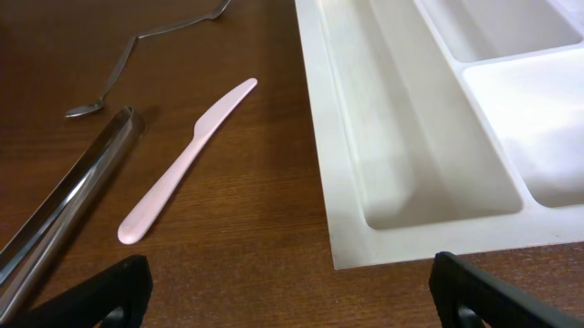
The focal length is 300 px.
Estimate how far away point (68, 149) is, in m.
0.275
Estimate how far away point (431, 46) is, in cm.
21.0
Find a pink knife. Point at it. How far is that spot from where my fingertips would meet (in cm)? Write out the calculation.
Where the fingertips would meet: at (290, 269), depth ≈ 9.5 cm
Pink knife: at (140, 218), depth ≈ 21.8 cm
Forward = object depth - fingertip depth = 21.8 - 9.5 = 12.3 cm
Right of the fingertips ≈ -11.2 cm
Down from the fingertips ≈ 0.6 cm
Straight-line distance = √(forward² + right² + down²) = √(12.3² + (-11.2)² + 0.6²) = 16.6 cm
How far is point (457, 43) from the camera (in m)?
0.264
